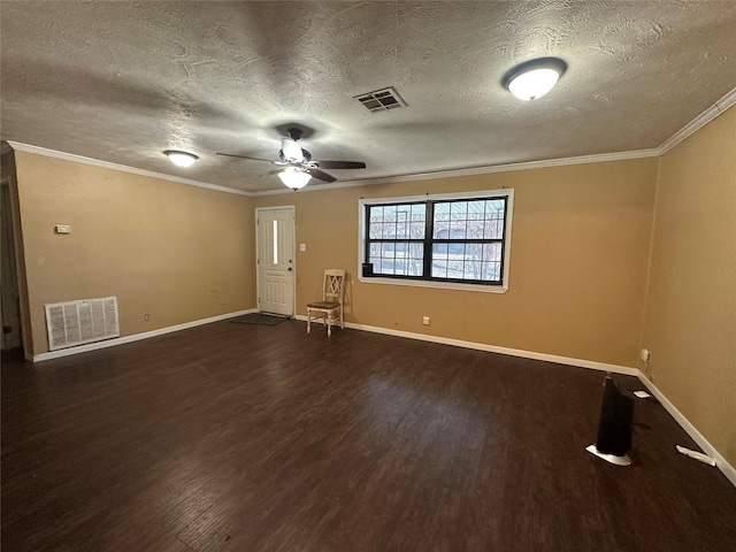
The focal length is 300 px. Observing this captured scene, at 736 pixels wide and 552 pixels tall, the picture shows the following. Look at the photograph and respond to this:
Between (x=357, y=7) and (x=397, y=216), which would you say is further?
(x=397, y=216)

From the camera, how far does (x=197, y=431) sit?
227 centimetres

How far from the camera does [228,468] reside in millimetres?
1896

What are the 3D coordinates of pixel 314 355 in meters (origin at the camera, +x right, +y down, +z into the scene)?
(-0.70, 1.04, 3.84)

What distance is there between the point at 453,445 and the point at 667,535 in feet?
3.65

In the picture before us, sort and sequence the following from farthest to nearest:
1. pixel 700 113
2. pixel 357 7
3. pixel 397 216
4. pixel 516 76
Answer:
pixel 397 216 > pixel 700 113 > pixel 516 76 > pixel 357 7

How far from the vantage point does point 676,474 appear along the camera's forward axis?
1.91m

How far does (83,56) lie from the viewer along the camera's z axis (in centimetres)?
168

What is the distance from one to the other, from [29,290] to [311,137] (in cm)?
372

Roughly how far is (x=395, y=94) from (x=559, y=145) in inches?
80.9

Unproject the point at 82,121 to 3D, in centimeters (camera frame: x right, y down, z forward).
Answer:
(-252, -136, 260)

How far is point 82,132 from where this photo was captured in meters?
2.88

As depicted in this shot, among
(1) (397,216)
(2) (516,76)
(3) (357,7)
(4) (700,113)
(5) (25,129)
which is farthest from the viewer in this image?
(1) (397,216)

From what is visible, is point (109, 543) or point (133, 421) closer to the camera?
point (109, 543)

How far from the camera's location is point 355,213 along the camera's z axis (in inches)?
195

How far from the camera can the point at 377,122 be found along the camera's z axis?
8.32ft

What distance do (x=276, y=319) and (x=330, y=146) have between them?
3.65 metres

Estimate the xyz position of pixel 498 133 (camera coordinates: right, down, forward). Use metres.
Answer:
(1.22, -1.33, 2.76)

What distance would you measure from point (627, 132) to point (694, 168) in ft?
1.94

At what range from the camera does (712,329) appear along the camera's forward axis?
213 cm

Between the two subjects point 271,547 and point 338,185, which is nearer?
point 271,547

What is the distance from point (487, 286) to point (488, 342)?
77 cm

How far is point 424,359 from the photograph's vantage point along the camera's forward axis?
379 cm
